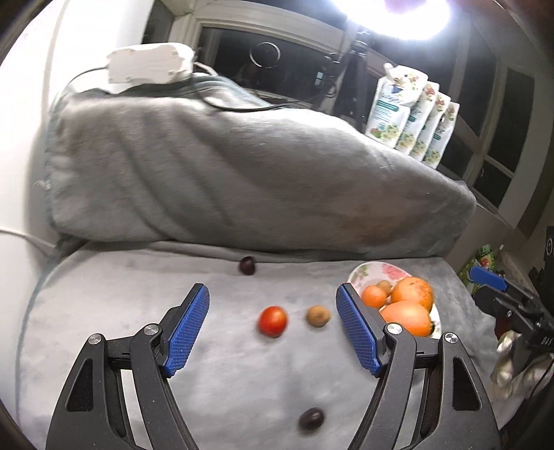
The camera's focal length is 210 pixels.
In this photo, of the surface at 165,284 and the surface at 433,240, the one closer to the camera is the surface at 165,284.
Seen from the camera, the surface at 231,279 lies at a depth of 10.4 inches.
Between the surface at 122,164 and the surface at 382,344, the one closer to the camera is the surface at 382,344.
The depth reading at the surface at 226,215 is 9.7 inches.
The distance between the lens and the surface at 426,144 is 17.0 inches.
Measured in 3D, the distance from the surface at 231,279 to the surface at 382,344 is 8.7 inches.
